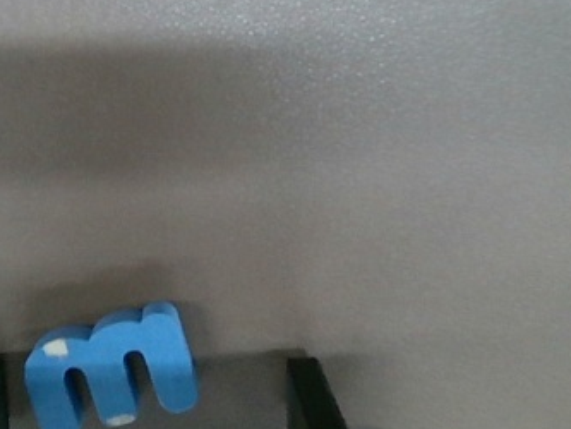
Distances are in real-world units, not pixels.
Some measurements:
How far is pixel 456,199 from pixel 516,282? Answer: Approx. 25 mm.
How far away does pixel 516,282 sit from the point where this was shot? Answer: Approx. 163 mm.
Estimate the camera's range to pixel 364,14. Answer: Approx. 143 mm.
